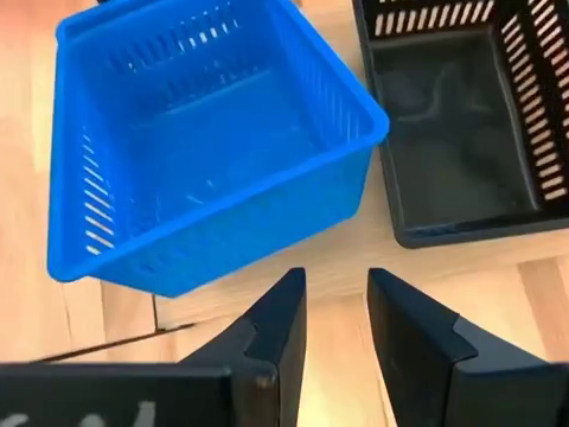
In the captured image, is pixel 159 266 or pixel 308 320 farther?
pixel 308 320

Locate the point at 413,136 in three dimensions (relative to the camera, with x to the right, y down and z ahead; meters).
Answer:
(0.081, -0.048, 0.239)

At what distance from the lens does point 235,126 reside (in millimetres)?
255

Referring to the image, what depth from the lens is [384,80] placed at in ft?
0.813

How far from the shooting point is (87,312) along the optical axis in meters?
0.279

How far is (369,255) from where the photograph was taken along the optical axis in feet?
0.751

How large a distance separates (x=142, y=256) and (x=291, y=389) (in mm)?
109

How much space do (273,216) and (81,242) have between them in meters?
0.083

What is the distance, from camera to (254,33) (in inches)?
9.58

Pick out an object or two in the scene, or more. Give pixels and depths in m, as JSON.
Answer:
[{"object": "blue basket", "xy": [208, 142], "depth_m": 0.254}]

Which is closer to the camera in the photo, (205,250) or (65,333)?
(205,250)

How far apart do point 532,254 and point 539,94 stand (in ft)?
0.306

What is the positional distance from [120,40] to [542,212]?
0.262m

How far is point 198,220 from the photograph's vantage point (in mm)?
155

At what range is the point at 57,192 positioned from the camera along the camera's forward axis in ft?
0.557

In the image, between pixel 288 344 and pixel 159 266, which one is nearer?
pixel 288 344

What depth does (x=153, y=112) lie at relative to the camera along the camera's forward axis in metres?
0.263

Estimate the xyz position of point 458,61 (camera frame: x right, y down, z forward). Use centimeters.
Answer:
(11.3, -9.9, 24.5)
